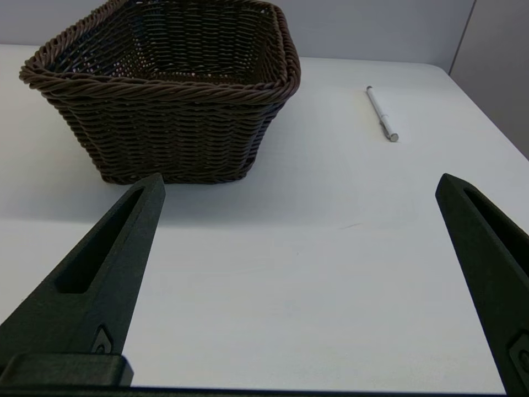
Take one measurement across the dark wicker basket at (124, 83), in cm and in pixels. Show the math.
Actual span ≈ 17.6 cm
Opposite edges: (41, 92), (295, 92)
Span in the image = 295 - 41 = 254 px
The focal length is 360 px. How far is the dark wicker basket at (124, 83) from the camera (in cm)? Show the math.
Depth = focal length · actual span / span in the image = 360 · 17.6 / 254 = 24.9 cm
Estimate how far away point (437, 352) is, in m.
0.210
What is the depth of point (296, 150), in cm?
38.6
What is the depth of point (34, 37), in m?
0.597
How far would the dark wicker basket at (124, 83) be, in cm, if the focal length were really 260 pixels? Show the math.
Depth = focal length · actual span / span in the image = 260 · 17.6 / 254 = 18.0 cm
